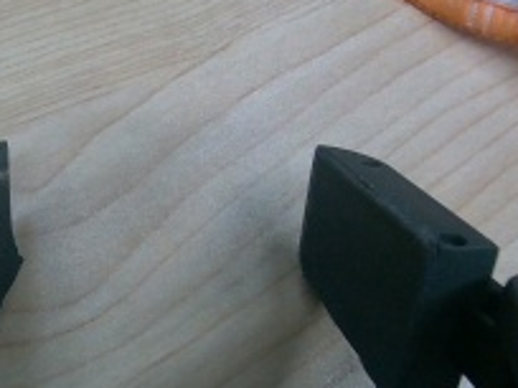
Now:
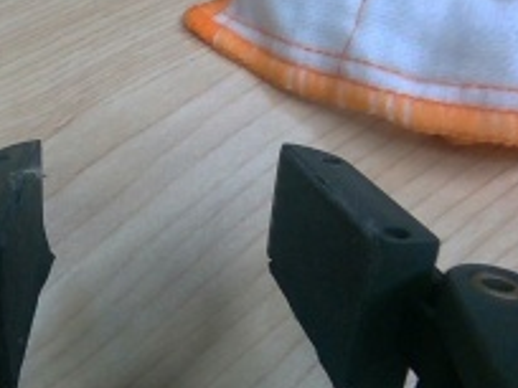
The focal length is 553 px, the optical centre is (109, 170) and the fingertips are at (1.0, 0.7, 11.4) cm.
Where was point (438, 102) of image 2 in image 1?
out of view
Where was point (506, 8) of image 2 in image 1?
out of view
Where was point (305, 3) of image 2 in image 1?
out of view
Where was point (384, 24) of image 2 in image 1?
out of view
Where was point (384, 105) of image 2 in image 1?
out of view
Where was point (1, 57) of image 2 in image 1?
out of view
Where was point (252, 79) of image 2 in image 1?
[424, 16]
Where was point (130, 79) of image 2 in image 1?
[289, 8]
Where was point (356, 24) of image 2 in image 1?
out of view
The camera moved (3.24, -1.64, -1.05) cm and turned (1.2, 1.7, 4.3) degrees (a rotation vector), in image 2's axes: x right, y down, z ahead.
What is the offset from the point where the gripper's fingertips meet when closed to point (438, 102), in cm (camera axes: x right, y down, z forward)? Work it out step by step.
In image 1: out of view, so can't triangulate
Depth: about 12.7 cm
Right of the camera = (x - centre x) * depth / focal length = (438 - 109) * 12.7 / 553 = 7.6 cm
Down from the camera = (y - centre y) * depth / focal length = (102 - 170) * 12.7 / 553 = -1.6 cm
From the fingertips = (right, down, depth) - fingertips = (7.6, -1.6, 12.7) - (1.0, 0.7, 11.4) = (6.6, -2.3, 1.3) cm
Is that point where the fingertips would close? no
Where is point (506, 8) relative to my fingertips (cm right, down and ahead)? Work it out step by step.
In image 1: out of view, so can't triangulate
Depth: about 12.3 cm
Right of the camera = (x - centre x) * depth / focal length = (506 - 109) * 12.3 / 553 = 8.8 cm
Down from the camera = (y - centre y) * depth / focal length = (8 - 170) * 12.3 / 553 = -3.6 cm
From the fingertips = (right, down, depth) - fingertips = (8.8, -3.6, 12.3) - (1.0, 0.7, 11.4) = (7.8, -4.3, 0.9) cm
Is that point where the fingertips would close? no
